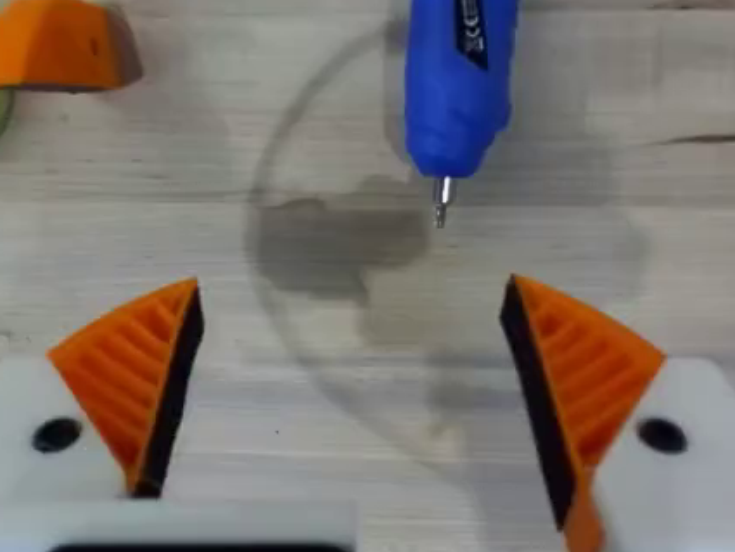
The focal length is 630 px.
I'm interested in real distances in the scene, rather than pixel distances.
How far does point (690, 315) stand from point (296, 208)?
8.33 inches

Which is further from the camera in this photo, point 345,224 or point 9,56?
point 345,224

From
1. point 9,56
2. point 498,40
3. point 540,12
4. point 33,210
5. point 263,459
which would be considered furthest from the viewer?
point 263,459

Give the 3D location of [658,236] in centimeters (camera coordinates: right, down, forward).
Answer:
(14.6, -2.0, 32.4)

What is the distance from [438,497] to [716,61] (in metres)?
0.27

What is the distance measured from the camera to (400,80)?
12.13 inches

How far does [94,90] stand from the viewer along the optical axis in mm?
298

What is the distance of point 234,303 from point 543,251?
0.17 m

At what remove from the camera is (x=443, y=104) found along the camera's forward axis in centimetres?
26.7

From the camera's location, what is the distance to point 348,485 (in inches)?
14.45

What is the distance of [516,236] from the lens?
32.6cm

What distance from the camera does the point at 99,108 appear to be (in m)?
0.32

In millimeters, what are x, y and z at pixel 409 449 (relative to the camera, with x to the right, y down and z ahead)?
(23, 98, 360)

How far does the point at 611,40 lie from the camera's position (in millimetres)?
301

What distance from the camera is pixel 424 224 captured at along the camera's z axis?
326 mm

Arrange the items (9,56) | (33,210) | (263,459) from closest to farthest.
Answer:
(9,56), (33,210), (263,459)

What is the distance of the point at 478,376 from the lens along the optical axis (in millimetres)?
347

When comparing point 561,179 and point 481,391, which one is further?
point 481,391

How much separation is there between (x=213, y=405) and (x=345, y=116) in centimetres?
17.6

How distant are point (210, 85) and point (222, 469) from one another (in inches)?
8.49

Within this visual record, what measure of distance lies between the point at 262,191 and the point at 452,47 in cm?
12.0

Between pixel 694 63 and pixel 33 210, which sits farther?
pixel 33 210

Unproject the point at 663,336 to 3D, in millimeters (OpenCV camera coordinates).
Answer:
(154, 32, 338)
